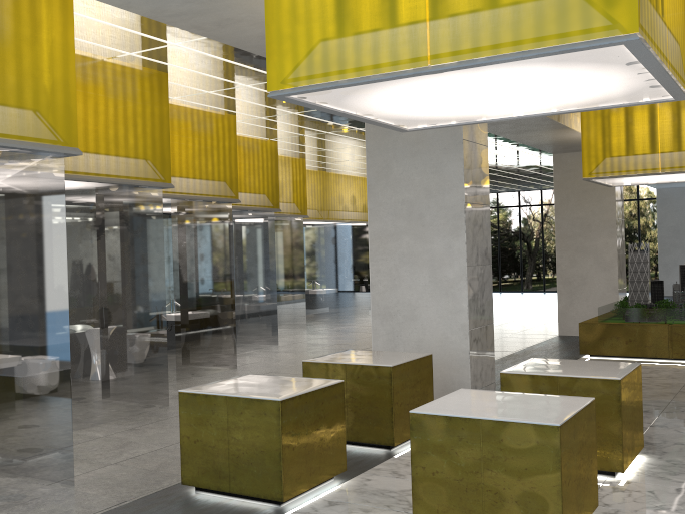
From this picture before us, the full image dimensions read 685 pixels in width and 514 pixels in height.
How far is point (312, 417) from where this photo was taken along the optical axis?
9.49m

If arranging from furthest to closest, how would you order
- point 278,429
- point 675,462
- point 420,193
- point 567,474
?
point 420,193, point 675,462, point 278,429, point 567,474

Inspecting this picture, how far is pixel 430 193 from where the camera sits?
14.6 m

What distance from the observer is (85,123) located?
12.8 meters

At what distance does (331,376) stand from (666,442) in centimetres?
445

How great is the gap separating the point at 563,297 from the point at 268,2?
68.5ft

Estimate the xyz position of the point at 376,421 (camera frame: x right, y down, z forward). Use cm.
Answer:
(39, 216, 1166)

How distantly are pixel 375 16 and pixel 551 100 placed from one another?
8.80ft

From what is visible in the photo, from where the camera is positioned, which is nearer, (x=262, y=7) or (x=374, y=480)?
(x=262, y=7)

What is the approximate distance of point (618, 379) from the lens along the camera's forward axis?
34.4 feet

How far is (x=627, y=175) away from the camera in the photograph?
21.0 metres

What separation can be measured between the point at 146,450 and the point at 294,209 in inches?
725

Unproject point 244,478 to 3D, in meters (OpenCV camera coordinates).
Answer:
(-1.03, 2.34, 9.04)

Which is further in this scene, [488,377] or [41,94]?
[488,377]

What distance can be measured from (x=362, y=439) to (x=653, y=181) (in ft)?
46.8

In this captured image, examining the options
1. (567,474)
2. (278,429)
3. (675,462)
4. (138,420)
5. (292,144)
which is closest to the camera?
(567,474)

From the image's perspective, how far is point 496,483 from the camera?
26.2 feet

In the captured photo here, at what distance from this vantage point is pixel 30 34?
8881 millimetres

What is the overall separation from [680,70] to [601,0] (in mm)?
2697

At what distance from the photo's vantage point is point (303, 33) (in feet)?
26.2

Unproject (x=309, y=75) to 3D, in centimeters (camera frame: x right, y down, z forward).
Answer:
(-30, -166, 797)

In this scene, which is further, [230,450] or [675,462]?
[675,462]

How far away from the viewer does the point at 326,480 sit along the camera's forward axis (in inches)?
384
